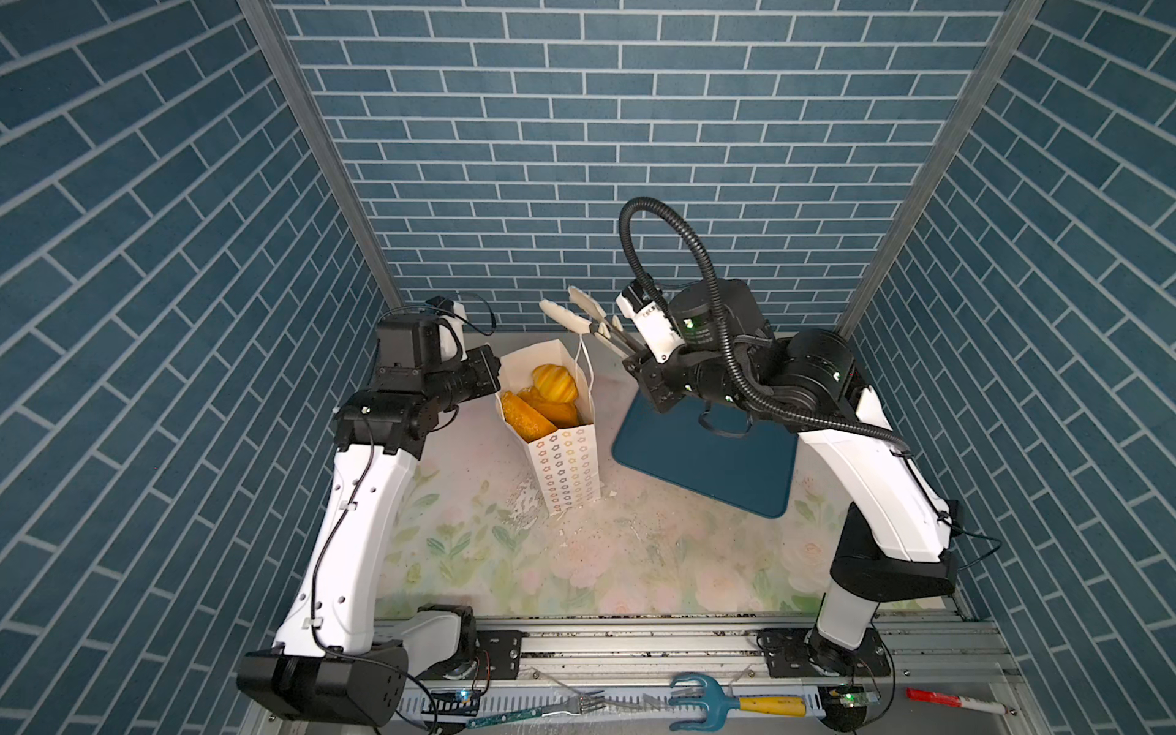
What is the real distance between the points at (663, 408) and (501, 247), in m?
0.738
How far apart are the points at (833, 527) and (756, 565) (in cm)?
18.6
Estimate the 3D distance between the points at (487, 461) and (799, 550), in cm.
66.6
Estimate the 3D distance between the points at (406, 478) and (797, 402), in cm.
38.0
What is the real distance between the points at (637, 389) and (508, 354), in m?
0.396
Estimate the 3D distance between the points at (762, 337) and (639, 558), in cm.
60.3
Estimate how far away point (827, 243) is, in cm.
107.5
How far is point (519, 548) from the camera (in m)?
0.873
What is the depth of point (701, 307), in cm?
38.6
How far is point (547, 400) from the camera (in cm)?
85.8
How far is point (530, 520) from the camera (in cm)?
90.9
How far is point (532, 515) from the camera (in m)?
0.917
